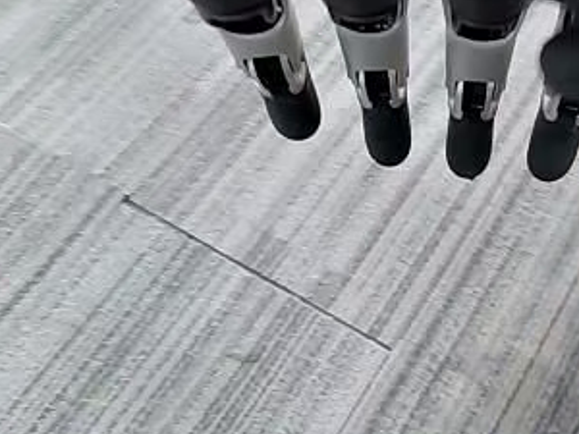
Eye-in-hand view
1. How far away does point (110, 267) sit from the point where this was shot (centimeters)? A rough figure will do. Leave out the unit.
57
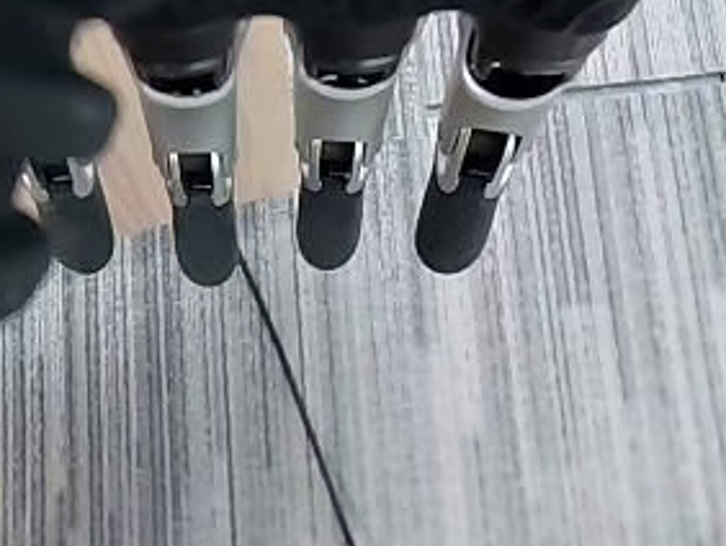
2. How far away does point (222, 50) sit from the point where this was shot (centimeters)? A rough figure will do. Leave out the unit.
13
